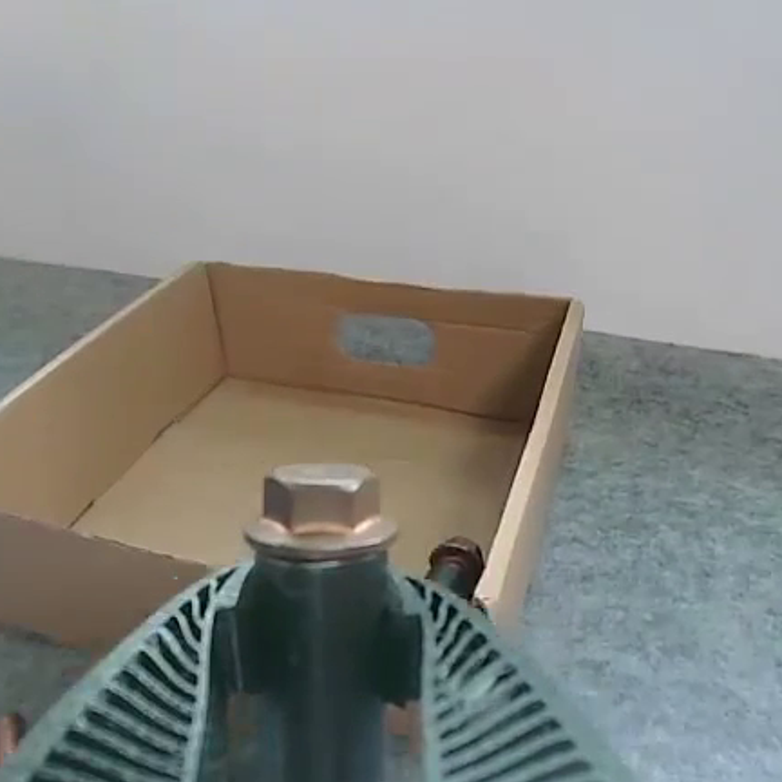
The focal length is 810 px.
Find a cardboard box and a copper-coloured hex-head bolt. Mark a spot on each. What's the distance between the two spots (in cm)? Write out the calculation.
Cardboard box: pixel (105, 484), depth: about 35.7 cm
Copper-coloured hex-head bolt: pixel (323, 507), depth: about 10.9 cm
Gap in the image plane: about 12.5 cm
Depth gap = 35.7 - 10.9 = 24.8 cm
Distance = sqrt(gap in the image plane^2 + depth gap^2) = sqrt(12.5^2 + 24.8^2) = 27.8 cm
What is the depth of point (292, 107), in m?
0.480
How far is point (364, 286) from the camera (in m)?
0.390
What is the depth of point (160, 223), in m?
0.550
